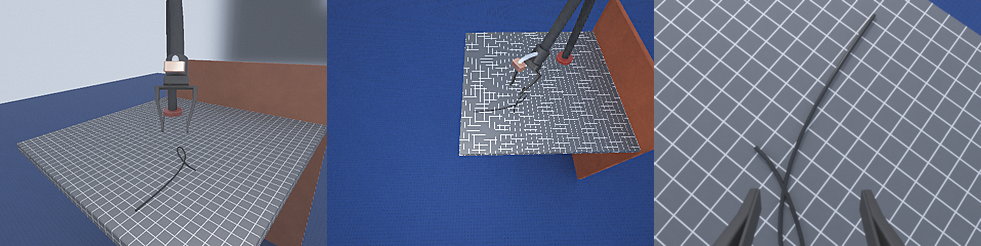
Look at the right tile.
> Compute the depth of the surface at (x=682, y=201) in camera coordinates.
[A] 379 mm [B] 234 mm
[B] 234 mm
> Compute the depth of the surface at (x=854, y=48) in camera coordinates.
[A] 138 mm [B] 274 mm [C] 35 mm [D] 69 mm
[B] 274 mm
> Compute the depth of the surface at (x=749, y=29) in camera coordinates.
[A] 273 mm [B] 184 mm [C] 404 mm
[A] 273 mm
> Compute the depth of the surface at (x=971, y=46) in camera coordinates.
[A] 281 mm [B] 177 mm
[A] 281 mm
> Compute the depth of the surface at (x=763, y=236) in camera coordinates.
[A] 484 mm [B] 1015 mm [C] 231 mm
[C] 231 mm
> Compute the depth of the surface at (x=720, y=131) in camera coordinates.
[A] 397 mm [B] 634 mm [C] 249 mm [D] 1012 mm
[C] 249 mm
